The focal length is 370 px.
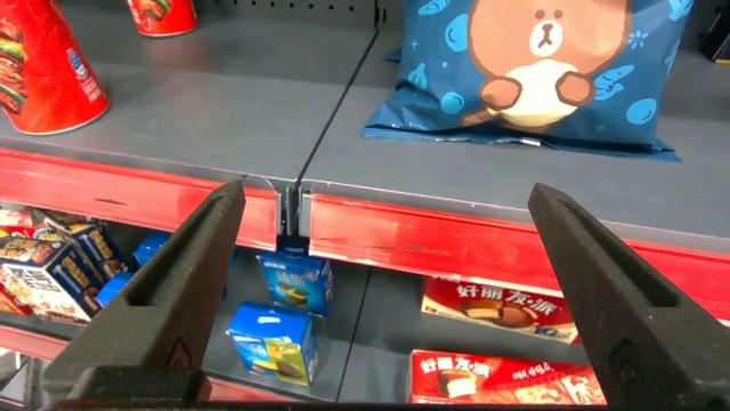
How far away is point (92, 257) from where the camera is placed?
61.5 cm

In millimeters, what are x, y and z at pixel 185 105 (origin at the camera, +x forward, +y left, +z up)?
(314, 149, 84)

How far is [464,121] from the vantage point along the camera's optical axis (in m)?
0.268

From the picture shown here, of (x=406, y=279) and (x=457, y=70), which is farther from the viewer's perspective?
(x=406, y=279)

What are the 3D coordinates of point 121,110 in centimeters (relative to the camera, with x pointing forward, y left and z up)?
(30.9, 19.9, 7.9)

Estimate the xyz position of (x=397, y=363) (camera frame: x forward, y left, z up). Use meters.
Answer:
(0.567, -0.053, -0.239)

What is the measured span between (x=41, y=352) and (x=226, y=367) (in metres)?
0.325

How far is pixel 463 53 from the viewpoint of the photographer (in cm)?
24.4

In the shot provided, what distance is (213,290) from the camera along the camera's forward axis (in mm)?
96

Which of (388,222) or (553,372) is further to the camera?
(553,372)

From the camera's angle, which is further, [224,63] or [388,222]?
[224,63]

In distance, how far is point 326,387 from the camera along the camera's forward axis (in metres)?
0.546

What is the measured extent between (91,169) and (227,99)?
11.5 cm

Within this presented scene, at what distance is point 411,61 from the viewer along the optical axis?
263 millimetres

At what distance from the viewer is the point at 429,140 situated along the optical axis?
0.276 meters

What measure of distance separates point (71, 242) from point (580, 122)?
0.684 metres

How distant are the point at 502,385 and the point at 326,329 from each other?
273 mm

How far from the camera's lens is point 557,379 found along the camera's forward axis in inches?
18.14

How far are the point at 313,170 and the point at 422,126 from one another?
8.9cm

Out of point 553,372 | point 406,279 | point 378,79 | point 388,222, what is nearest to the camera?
point 388,222

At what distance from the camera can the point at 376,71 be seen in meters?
0.362

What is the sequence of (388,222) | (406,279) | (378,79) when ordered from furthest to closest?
(406,279) > (378,79) > (388,222)

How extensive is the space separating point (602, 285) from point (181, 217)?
10.11 inches
